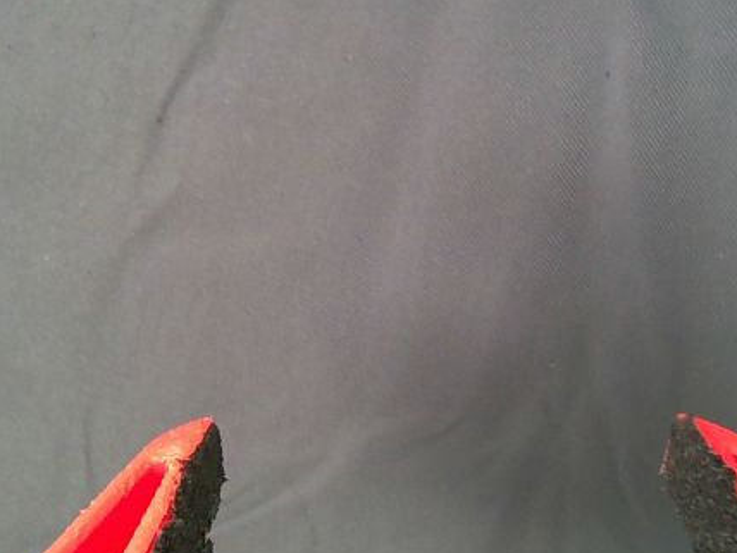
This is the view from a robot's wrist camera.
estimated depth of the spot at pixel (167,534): 75 millimeters
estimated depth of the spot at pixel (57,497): 229 millimeters
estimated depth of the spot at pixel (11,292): 216 millimeters
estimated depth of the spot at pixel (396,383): 215 millimeters
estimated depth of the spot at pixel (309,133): 201 millimeters
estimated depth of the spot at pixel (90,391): 221 millimeters
